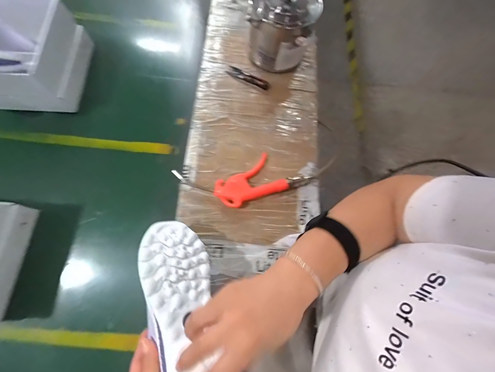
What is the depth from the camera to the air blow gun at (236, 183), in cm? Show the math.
Edge pixels: (172, 170), (315, 178)
Real size parallel to the image plane ≈ 26.9 cm
Size in the image = sqrt((315 - 172)^2 + (178 - 170)^2) = 143 px
Focal length ≈ 230 px
Depth = focal length * real size / size in the image = 230 * 26.9 / 143 = 43.3 cm
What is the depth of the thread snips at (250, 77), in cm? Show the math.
Edge pixels: (229, 69), (269, 88)
Real size parallel to the image plane ≈ 9.9 cm
Size in the image = sqrt((269 - 229)^2 + (88 - 69)^2) = 44 px
Depth = focal length * real size / size in the image = 230 * 9.9 / 44 = 51.8 cm
